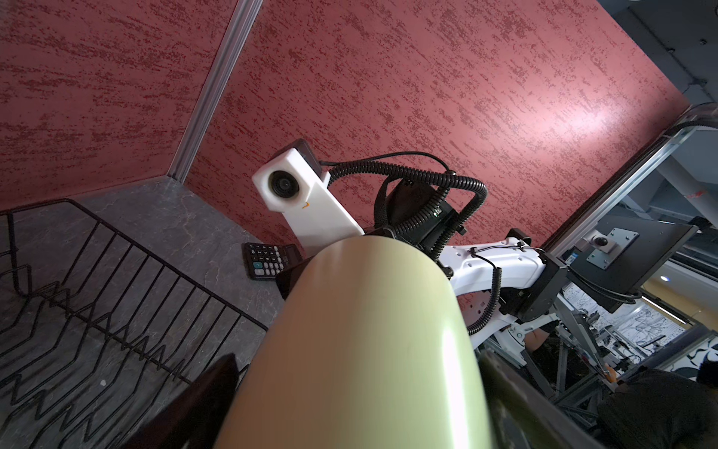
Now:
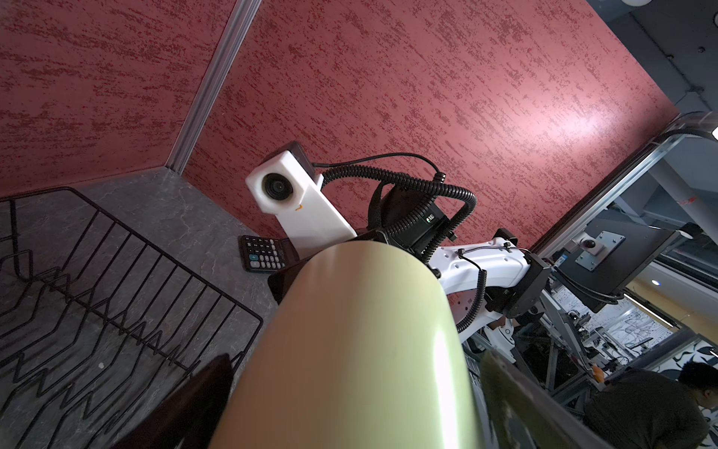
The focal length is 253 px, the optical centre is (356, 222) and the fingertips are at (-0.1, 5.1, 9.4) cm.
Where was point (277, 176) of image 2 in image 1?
[283, 173]
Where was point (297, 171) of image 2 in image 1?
[303, 168]
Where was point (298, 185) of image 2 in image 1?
[305, 183]
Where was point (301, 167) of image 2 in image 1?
[307, 164]
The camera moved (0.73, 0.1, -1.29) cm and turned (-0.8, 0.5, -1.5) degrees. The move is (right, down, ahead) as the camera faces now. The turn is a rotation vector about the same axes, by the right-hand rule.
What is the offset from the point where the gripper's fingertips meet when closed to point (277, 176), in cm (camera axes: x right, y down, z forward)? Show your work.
Same point in image 1: (283, 173)
Lens distortion: small
Corrected for the turn = (283, 173) rotated by (0.8, -0.5, 1.5) degrees = (282, 167)
Shift in y = 167 - 176 = -9 px, too small to triangulate
Depth ≈ 17.1 cm
Right of the camera = (x - centre x) * depth / focal length = (277 - 356) * 17.1 / 253 = -5.3 cm
Down from the camera = (y - centre y) * depth / focal length = (176 - 222) * 17.1 / 253 = -3.1 cm
From the fingertips = (right, down, depth) - fingertips = (-5.3, -3.1, 17.1) - (-0.1, 5.1, 9.4) = (-5.2, -8.2, 7.7) cm
Between the fingers? no
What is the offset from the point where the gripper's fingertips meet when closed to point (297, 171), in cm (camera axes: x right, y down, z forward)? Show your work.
Same point in image 1: (303, 168)
Lens distortion: small
Corrected for the turn = (303, 168) rotated by (0.8, -0.5, 1.5) degrees = (302, 163)
Shift in y = 163 - 171 = -8 px, too small to triangulate
Depth ≈ 17.1 cm
Right of the camera = (x - centre x) * depth / focal length = (297 - 356) * 17.1 / 253 = -4.0 cm
Down from the camera = (y - centre y) * depth / focal length = (171 - 222) * 17.1 / 253 = -3.4 cm
From the fingertips = (right, down, depth) - fingertips = (-4.0, -3.4, 17.1) - (-0.1, 5.1, 9.4) = (-3.9, -8.5, 7.7) cm
Between the fingers? no
